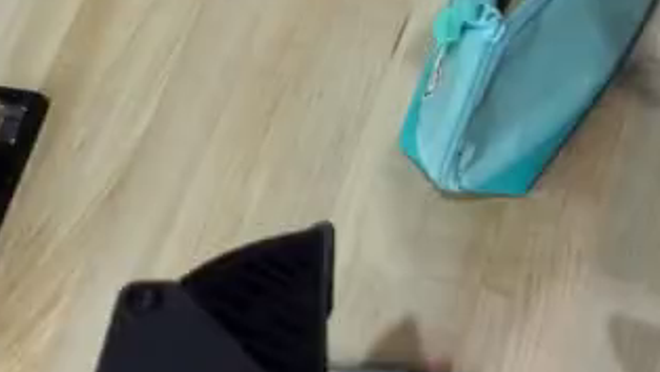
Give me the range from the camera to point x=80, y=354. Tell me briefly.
The estimated depth of point x=80, y=354 from the camera is 17.5 inches.
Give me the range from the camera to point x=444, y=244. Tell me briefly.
The estimated depth of point x=444, y=244 from the camera is 16.2 inches.
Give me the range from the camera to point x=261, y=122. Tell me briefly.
The estimated depth of point x=261, y=122 from the camera is 18.3 inches.
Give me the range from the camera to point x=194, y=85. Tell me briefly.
The estimated depth of point x=194, y=85 from the camera is 19.2 inches.
